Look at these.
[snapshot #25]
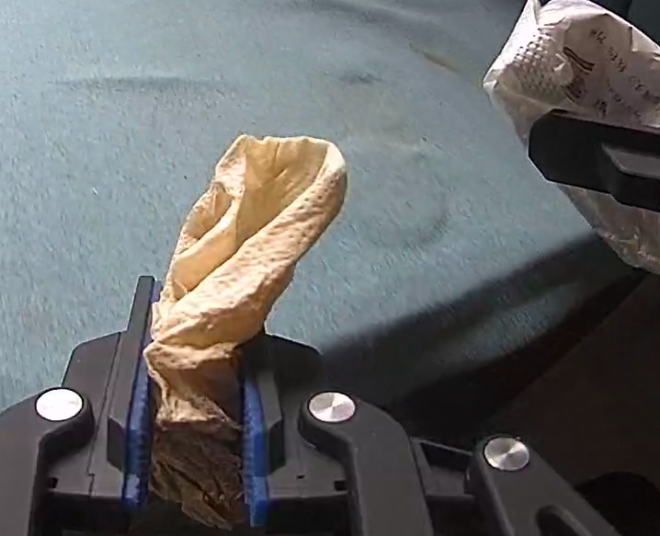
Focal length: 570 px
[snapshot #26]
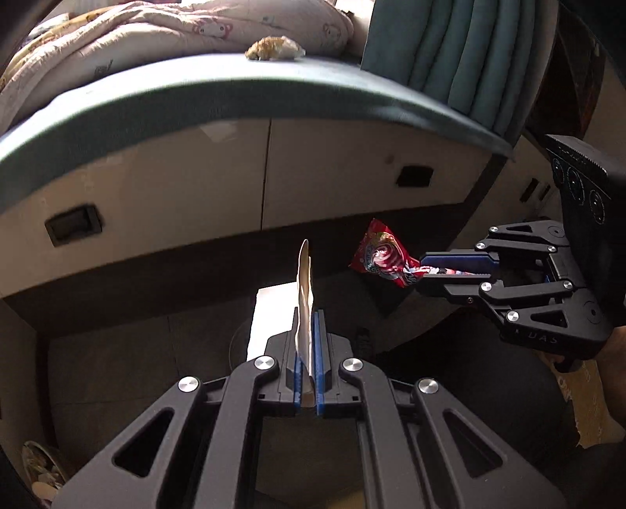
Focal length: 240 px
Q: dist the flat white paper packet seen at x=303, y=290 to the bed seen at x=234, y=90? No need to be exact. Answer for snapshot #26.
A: 146 mm
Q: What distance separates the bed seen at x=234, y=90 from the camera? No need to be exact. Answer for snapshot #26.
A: 135 mm
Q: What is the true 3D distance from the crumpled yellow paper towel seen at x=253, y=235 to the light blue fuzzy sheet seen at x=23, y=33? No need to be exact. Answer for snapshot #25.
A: 216 mm
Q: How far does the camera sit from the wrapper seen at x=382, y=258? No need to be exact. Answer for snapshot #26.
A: 170 mm
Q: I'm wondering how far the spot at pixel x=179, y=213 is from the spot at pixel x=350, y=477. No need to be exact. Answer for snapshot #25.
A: 142 mm
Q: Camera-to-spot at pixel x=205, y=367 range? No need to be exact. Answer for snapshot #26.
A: 689 mm
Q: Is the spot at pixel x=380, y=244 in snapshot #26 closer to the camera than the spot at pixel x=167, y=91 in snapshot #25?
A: yes
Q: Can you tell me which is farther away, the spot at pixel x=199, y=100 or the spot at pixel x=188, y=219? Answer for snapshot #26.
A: the spot at pixel x=188, y=219
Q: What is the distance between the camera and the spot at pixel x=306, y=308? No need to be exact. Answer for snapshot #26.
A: 113 mm
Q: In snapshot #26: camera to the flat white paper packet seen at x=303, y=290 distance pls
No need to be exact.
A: 122 mm
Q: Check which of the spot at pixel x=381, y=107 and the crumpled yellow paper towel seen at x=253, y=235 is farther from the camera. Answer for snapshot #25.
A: the spot at pixel x=381, y=107
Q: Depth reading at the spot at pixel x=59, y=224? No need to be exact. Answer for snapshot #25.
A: 179 mm
